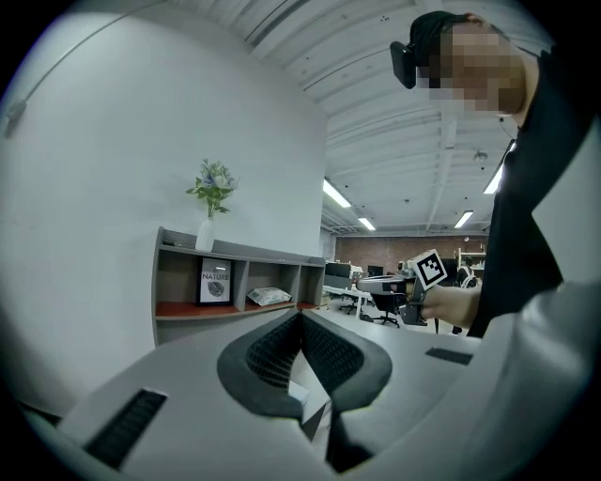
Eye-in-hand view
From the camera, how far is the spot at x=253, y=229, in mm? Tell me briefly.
The camera sees the spot at x=253, y=229 at a depth of 689 mm.

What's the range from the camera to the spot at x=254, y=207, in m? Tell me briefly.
In this image, the depth of the spot at x=254, y=207 is roughly 0.698 m.

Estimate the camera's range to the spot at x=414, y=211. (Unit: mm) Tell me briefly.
From where the picture was taken, the spot at x=414, y=211 is about 3094 mm away.

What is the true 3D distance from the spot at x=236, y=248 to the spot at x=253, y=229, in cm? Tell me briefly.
The estimated distance from the spot at x=253, y=229 to the spot at x=236, y=248 is 13.2 cm.

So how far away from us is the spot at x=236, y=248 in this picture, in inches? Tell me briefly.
Measured from the camera, the spot at x=236, y=248 is 24.0 in away.

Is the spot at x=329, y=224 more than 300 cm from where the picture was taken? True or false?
True

